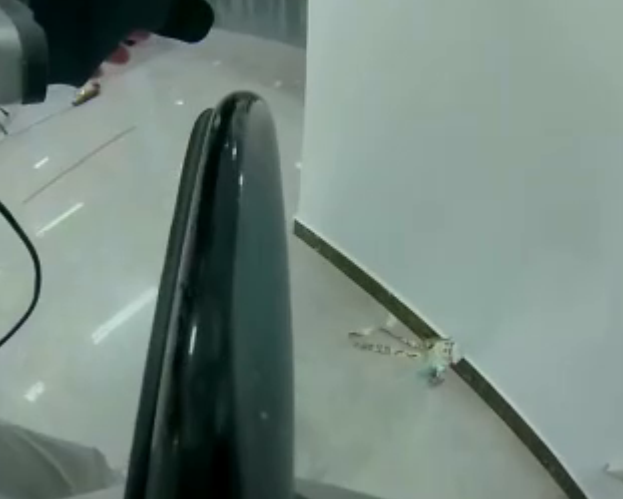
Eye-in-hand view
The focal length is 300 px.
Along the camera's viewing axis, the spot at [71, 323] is 98.7 centimetres out.
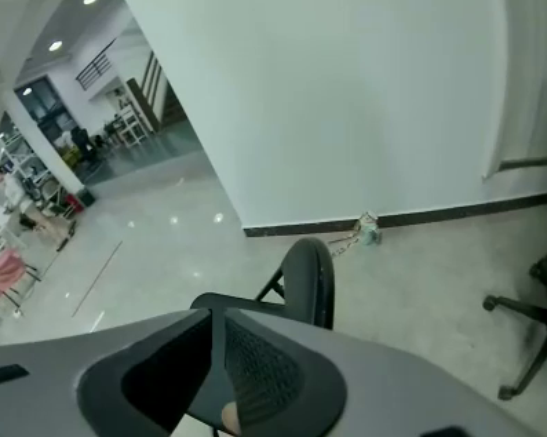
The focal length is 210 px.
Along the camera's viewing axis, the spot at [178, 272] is 135.9 centimetres out.
